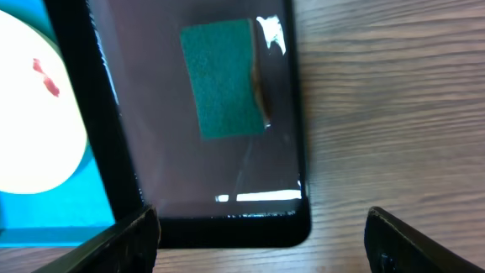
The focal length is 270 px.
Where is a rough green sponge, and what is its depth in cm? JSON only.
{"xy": [217, 43], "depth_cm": 20.7}
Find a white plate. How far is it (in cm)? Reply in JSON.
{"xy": [39, 130], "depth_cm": 27.8}
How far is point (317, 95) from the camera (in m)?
0.241
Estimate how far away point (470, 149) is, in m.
0.240
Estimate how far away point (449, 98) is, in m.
0.229
